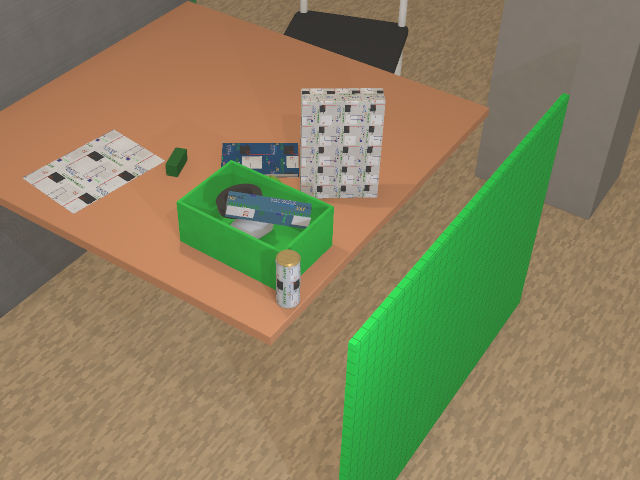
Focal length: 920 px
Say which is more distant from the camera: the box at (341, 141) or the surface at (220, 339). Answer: The surface at (220, 339)
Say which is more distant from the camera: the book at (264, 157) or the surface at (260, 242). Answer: The book at (264, 157)
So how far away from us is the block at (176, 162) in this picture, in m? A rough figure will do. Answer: 2.4 m
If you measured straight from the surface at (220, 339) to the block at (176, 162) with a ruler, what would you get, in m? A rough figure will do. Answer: 0.7 m
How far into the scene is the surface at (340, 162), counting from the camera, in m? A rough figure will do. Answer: 2.2 m
